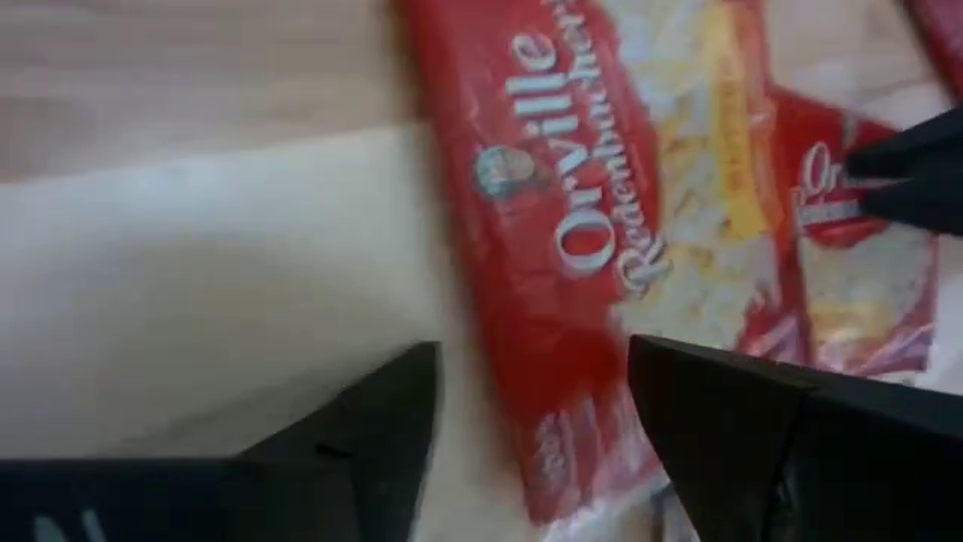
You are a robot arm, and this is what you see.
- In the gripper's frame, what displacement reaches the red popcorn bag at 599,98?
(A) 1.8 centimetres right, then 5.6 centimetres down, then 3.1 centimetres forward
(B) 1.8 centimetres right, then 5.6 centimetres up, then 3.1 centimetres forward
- B
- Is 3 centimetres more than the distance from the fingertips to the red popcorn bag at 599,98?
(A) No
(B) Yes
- A
